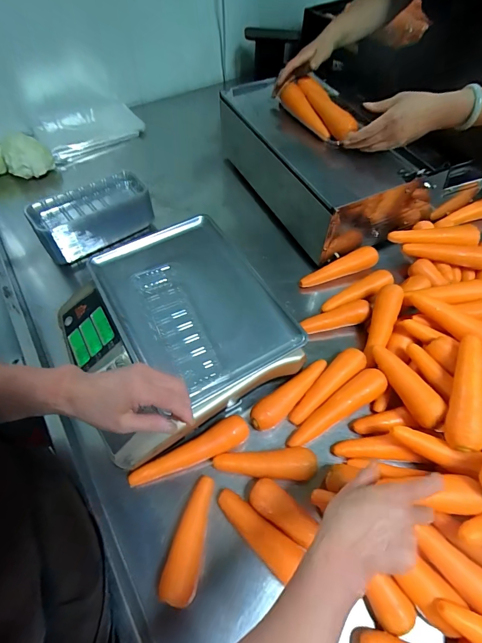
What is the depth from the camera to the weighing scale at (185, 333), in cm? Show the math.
Edges: (100, 435), (293, 320)
Real span across the view ≈ 37.8 cm
Apparent span = √((293 - 100)² + (435 - 320)²) = 225 px
Focal length ≈ 350 px
Distance = focal length × real span / apparent span = 350 × 37.8 / 225 = 58.8 cm
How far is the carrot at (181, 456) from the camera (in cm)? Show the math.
Edges: (129, 486), (245, 420)
Real span across the view ≈ 19.7 cm
Apparent span = √((245 - 129)² + (486 - 420)²) = 133 px
Distance = focal length × real span / apparent span = 350 × 19.7 / 133 = 51.8 cm
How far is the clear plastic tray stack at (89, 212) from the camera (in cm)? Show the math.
Edges: (38, 239), (149, 194)
Real span across the view ≈ 25.6 cm
Apparent span = √((149 - 38)² + (239 - 194)²) = 120 px
Distance = focal length × real span / apparent span = 350 × 25.6 / 120 = 74.7 cm
